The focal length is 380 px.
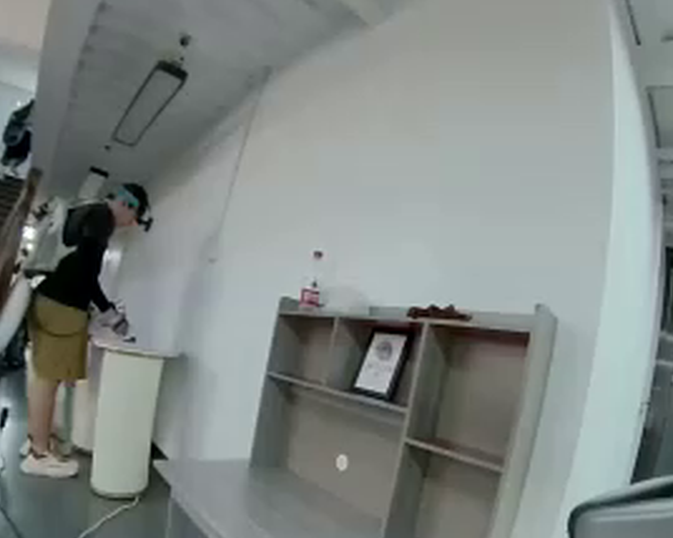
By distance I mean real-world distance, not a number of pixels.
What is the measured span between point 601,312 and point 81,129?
4.364 meters

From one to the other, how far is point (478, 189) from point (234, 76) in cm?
225.2

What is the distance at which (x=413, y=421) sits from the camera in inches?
31.95

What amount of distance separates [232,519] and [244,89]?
2780 mm

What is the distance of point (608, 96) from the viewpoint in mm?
857

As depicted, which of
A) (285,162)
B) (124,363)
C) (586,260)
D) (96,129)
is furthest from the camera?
(96,129)

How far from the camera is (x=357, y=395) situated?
0.962 meters

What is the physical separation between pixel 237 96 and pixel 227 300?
5.635 ft

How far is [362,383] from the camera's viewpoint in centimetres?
105.3

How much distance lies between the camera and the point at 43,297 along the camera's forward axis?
5.706ft

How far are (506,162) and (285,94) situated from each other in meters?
1.616

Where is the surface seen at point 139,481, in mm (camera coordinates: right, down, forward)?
(-1026, 1001, 1595)

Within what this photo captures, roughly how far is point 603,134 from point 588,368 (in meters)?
0.582

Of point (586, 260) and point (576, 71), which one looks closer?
point (586, 260)

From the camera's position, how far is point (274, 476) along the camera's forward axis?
112.1cm

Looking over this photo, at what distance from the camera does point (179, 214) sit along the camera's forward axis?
301.4cm

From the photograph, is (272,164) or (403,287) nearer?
(403,287)

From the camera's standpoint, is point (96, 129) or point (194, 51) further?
point (96, 129)

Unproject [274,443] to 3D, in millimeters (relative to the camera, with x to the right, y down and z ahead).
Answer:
(-232, 615, 1253)

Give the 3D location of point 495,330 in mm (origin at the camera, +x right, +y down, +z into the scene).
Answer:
(359, 127, 806)

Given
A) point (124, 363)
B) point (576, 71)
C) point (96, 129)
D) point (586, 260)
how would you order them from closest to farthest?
point (586, 260) < point (576, 71) < point (124, 363) < point (96, 129)

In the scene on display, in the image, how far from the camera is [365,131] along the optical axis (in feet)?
5.006

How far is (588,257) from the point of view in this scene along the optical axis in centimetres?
76.2
